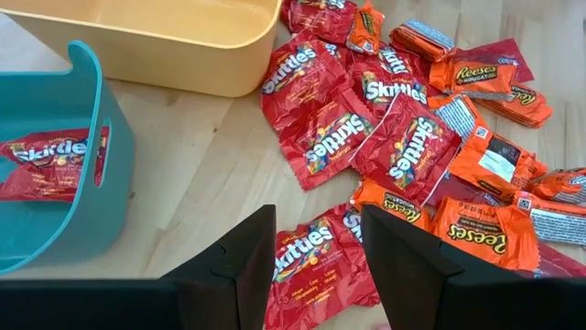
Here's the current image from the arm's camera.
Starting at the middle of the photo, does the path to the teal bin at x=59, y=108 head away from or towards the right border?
Away from
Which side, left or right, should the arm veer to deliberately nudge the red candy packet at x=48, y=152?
Left
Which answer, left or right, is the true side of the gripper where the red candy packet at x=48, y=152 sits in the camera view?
Left
